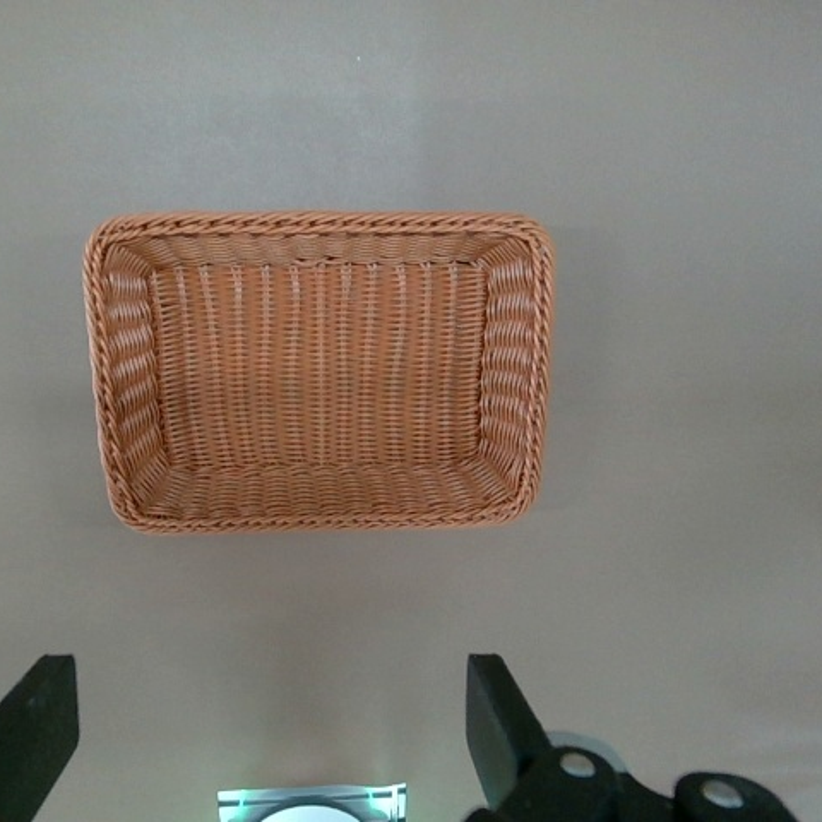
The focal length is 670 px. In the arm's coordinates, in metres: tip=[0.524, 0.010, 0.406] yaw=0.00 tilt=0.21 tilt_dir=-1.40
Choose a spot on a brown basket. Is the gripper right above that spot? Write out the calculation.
Brown basket: pixel (303, 369)
Where the gripper would land: (284, 354)
Offset right in the picture ~ 0.016 m
Offset up in the picture ~ -0.013 m
Picture right, in the arm's axes = (cos(yaw), sin(yaw)) = (cos(0.00), sin(0.00)) = (1.000, 0.000)
Picture up, in the arm's axes = (-sin(yaw), cos(yaw)) = (0.000, 1.000)
Move = offset right * picture right + offset up * picture up = 0.016 * (1.000, 0.000) + (-0.013) * (0.000, 1.000) = (0.016, -0.013) m
Target = tip + move = (0.524, 0.010) + (0.016, -0.013) = (0.540, -0.003) m
Length of the move = sqrt(0.016**2 + (-0.013)**2) = 0.021 m
Lined up (within 0.02 m)? 0.021 >= 0.02, so no
